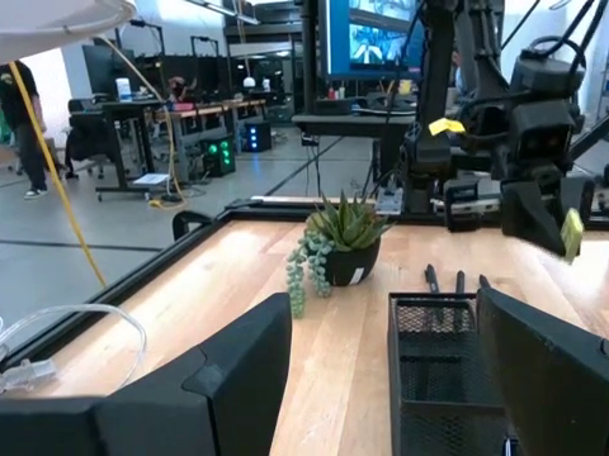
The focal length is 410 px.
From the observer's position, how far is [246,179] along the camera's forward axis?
4923mm

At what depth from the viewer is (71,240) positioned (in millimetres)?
3367

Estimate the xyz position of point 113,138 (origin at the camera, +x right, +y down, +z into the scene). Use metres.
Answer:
(-1.825, -0.860, 4.127)

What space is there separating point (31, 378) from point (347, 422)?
27.8 centimetres

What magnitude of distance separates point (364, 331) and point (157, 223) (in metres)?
3.451

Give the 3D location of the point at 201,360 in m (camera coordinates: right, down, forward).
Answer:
(-0.017, 0.022, 0.070)

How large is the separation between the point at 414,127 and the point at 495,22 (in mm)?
224

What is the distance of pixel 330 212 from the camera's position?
1.572 ft

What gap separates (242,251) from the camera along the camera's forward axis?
2.166 feet

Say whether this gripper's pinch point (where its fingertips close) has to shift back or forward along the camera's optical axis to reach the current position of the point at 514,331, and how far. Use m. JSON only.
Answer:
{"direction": "back", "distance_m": 0.027}

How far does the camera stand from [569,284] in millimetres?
493

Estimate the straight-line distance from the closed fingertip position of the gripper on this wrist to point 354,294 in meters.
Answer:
0.407

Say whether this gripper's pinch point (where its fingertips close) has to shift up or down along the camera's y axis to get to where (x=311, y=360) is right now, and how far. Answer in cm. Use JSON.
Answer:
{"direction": "down", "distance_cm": 10.6}

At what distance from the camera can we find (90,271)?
276.8 cm

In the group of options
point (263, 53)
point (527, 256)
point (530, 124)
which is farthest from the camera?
point (263, 53)

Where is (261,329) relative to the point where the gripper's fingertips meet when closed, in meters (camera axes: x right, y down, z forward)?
(-0.029, 0.000, -0.025)

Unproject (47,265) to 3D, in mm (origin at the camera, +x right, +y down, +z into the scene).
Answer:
(-1730, 255, 2927)

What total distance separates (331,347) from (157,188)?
4372 mm

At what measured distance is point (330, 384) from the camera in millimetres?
358

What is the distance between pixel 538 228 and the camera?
0.337 m

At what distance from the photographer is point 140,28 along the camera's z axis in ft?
15.968

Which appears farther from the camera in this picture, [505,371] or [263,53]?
[263,53]

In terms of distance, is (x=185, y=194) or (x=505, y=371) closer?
(x=505, y=371)

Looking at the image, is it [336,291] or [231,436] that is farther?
[336,291]

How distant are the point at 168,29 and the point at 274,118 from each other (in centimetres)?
158.4

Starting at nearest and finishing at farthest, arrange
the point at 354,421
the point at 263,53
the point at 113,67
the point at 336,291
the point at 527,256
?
1. the point at 354,421
2. the point at 336,291
3. the point at 527,256
4. the point at 113,67
5. the point at 263,53

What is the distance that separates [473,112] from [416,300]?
0.234 m
